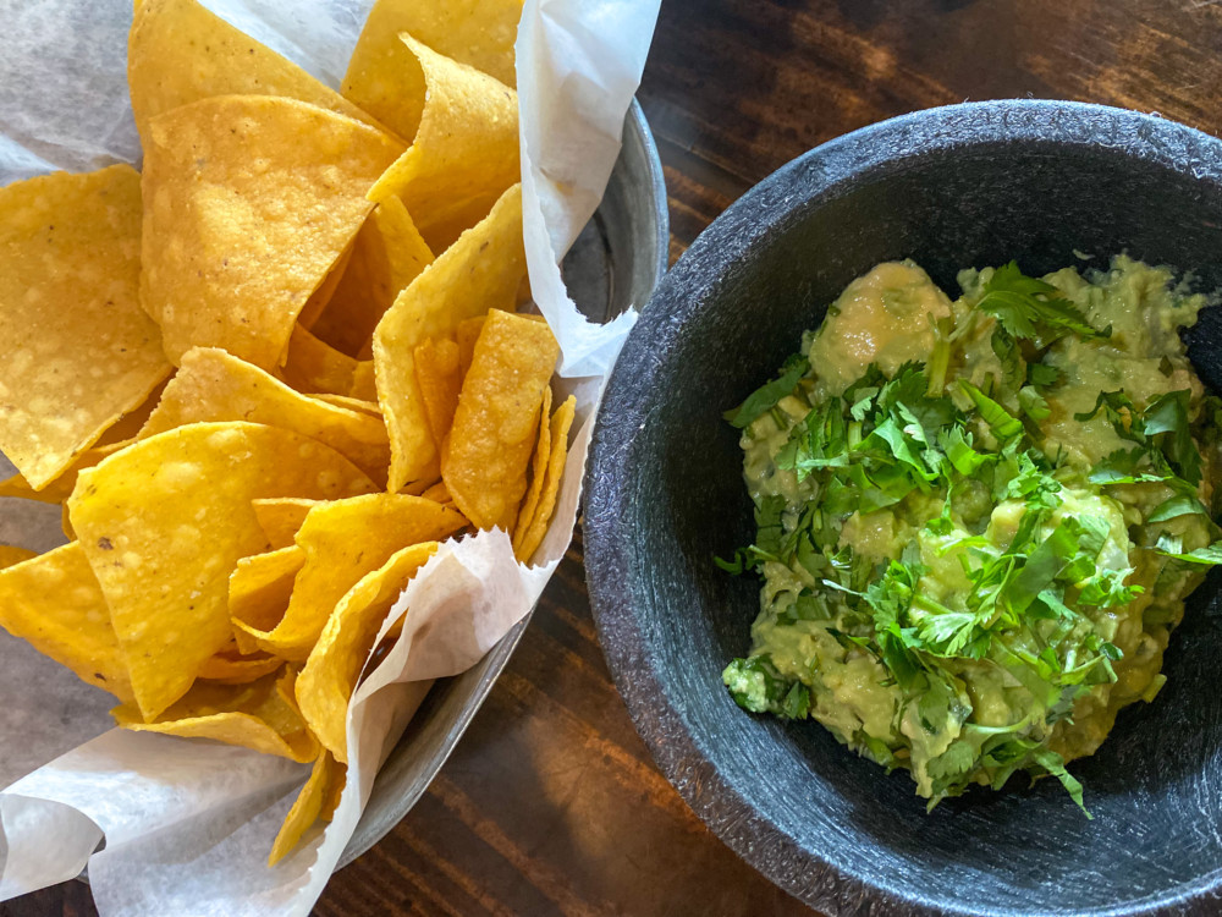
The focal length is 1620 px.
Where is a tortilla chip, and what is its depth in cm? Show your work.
Position in the image: (188, 536)
Edges: (120, 646), (262, 426)
Span in pixels = sqrt((262 - 120)^2 + (646 - 426)^2) = 262 px
True span ≈ 6.2 cm
Depth = focal length * true span / span in pixels = 1620 * 6.2 / 262 = 38.3 cm
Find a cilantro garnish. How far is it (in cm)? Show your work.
Position in the image: (1033, 308)
Edges: (984, 286), (1107, 336)
Span in pixels = sqrt((1107 - 984)^2 + (336 - 286)^2) = 133 px
True span ≈ 3.0 cm
Depth = focal length * true span / span in pixels = 1620 * 3.0 / 133 = 36.5 cm
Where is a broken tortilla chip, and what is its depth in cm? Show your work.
Position in the image: (440, 316)
Edges: (391, 489), (513, 186)
Span in pixels = sqrt((513 - 391)^2 + (489 - 186)^2) = 327 px
True span ≈ 7.7 cm
Depth = focal length * true span / span in pixels = 1620 * 7.7 / 327 = 38.1 cm
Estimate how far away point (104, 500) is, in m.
0.370
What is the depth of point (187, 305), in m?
0.399
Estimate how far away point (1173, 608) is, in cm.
36.4
